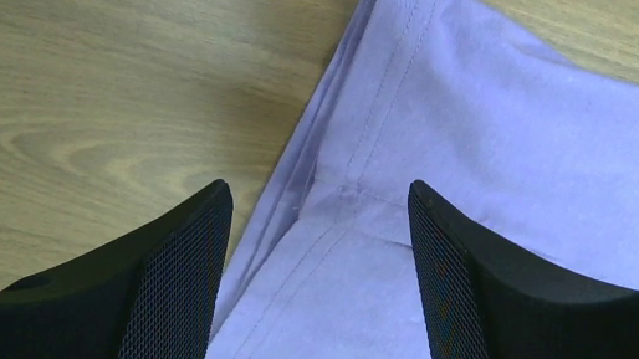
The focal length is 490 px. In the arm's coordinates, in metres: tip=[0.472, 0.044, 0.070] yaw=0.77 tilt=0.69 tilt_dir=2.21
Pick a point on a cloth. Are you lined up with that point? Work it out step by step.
Cloth: pixel (596, 170)
Spot straight below the gripper: (310, 154)
Error right in the picture ≈ 0.123 m
Error up in the picture ≈ -0.010 m
Picture right, in the arm's axes = (cos(yaw), sin(yaw)) = (cos(0.77), sin(0.77)) = (0.718, 0.696)
Picture up, in the arm's axes = (-sin(yaw), cos(yaw)) = (-0.696, 0.718)
Move = error right × picture right + error up × picture up = 0.123 × (0.718, 0.696) + (-0.010) × (-0.696, 0.718) = (0.095, 0.078) m
Goal = tip + move = (0.472, 0.044) + (0.095, 0.078) = (0.567, 0.122) m
Distance to move = √(0.095² + 0.078²) = 0.123 m
Lined up (within 0.02 m)? 0.123 ≥ 0.02, so no
